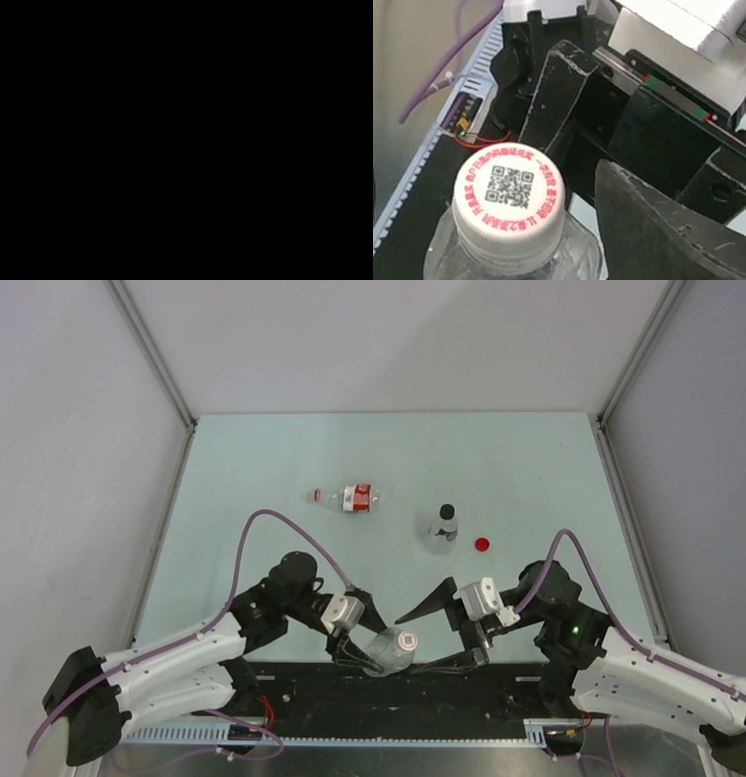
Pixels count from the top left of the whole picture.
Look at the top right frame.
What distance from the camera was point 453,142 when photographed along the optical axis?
0.531 meters

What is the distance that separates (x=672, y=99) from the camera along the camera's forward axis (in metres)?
0.216

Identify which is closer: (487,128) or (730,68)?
(730,68)

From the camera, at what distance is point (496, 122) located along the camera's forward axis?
537 millimetres

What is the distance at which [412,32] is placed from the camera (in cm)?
63.6

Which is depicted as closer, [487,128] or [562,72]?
[562,72]

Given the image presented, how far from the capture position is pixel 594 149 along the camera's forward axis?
258 mm

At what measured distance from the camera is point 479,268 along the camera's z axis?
0.149 m

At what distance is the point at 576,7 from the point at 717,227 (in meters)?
0.388

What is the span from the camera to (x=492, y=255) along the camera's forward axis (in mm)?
135

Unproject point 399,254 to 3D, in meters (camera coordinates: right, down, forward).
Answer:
(-0.136, 0.098, 0.435)

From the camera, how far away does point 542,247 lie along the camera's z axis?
0.136 metres

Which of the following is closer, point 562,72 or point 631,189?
point 631,189

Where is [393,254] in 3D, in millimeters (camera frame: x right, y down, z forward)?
(-142, 98, 433)

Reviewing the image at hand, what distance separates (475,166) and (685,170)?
0.116 metres

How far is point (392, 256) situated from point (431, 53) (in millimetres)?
279

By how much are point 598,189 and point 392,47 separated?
0.524 m
